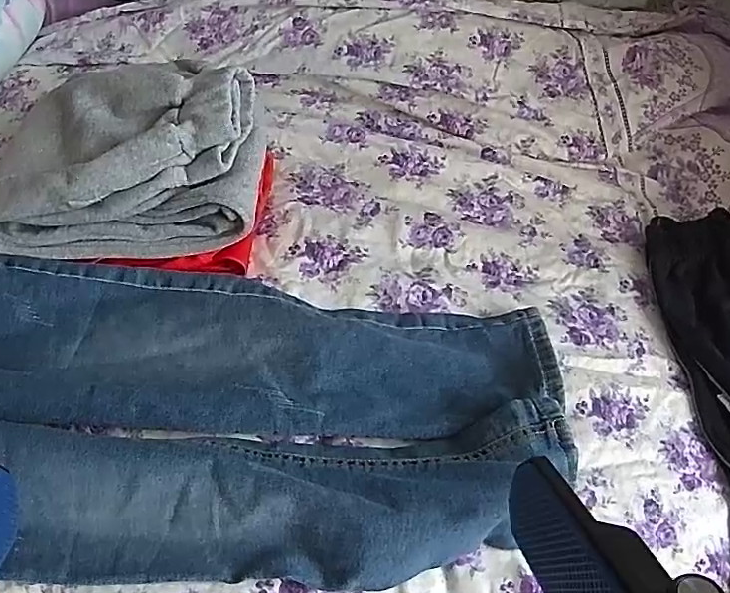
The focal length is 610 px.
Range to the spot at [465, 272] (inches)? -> approx. 21.2 inches
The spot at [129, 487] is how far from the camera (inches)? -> approx. 13.5 inches
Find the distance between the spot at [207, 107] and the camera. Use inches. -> approx. 17.8 inches
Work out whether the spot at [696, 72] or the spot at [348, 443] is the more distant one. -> the spot at [696, 72]
